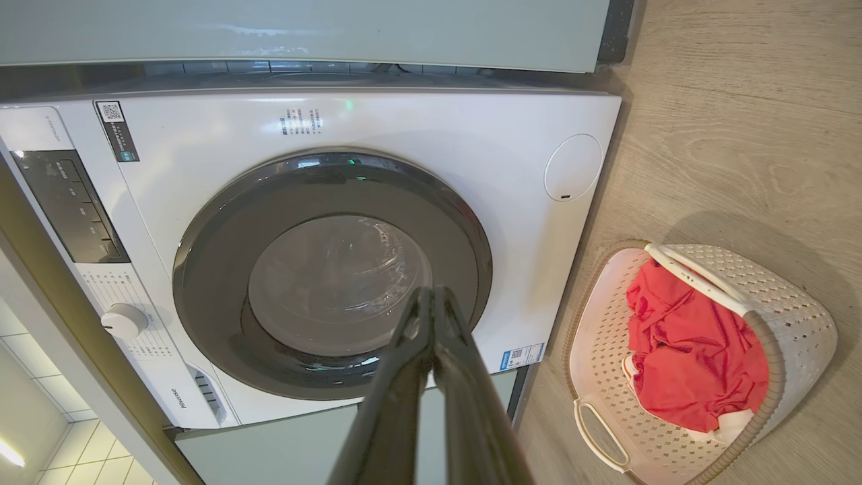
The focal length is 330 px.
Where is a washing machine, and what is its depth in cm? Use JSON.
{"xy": [256, 201], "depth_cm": 42.3}
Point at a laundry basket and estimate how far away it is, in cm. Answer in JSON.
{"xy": [788, 320], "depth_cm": 27.1}
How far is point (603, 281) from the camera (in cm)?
45.7
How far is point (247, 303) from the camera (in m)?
0.529
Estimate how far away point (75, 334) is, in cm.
46.2
